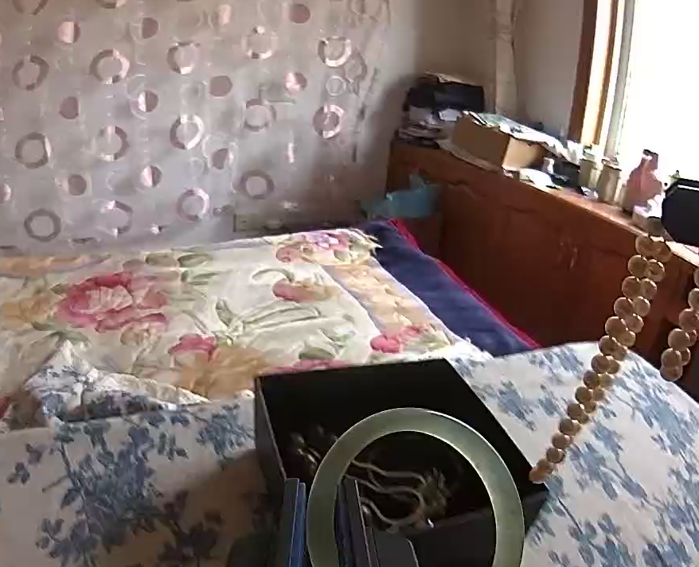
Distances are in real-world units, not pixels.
Prompt: Can you measure the spot at pixel [286, 530] to the spot at pixel [378, 216]?
Response: 1.90 m

Prompt: Quick one: how much further out is the spot at pixel [189, 234] than the spot at pixel [77, 170]?
Response: About 0.34 m.

Prompt: Let me know the depth of the spot at pixel [110, 114].
Response: About 1.69 m from the camera.

Prompt: For my depth test, please say which of the spot at pixel [286, 530] and the spot at pixel [378, 216] is the farther object.
Response: The spot at pixel [378, 216] lies farther out.

Prompt: how far apart the spot at pixel [545, 45] and the spot at pixel [110, 114]
Response: About 1.84 m apart.

Prompt: Work out how far the spot at pixel [545, 45] is from the camera's viewpoint.
Response: Maybe 1.89 m.

Prompt: Distance from camera to the spot at pixel [118, 91]: does it exceed 0.8 m? Answer yes or no.
Response: Yes

